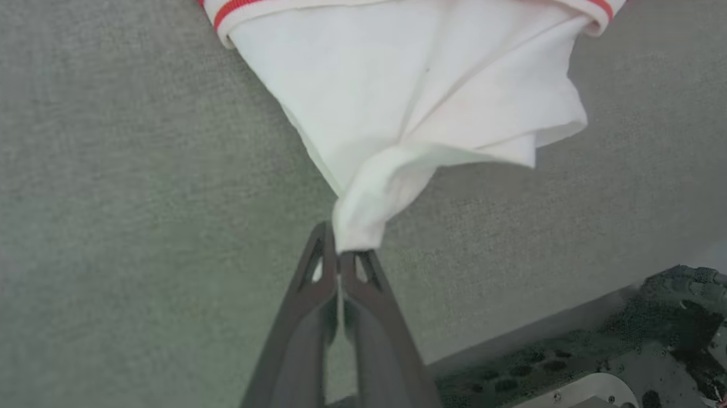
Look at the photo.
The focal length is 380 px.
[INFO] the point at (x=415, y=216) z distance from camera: 16 cm
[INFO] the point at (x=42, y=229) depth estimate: 14 cm
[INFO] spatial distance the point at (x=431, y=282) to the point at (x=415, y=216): 3 cm
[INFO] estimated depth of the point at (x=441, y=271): 17 cm
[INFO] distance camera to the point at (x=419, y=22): 14 cm
